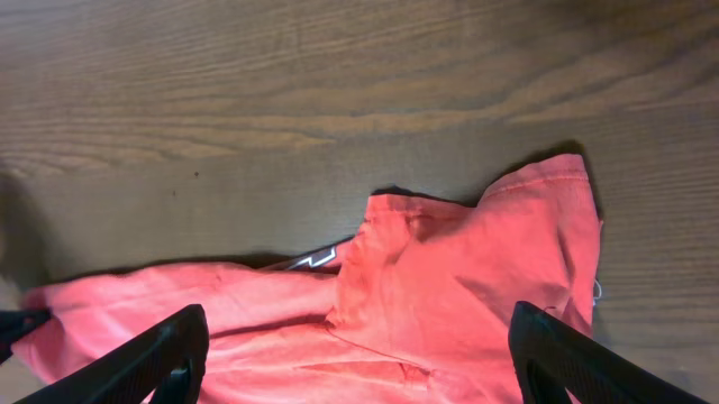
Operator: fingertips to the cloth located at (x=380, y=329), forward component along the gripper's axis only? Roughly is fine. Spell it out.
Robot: fourteen centimetres
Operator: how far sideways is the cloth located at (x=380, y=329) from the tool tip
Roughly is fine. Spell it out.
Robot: right two centimetres
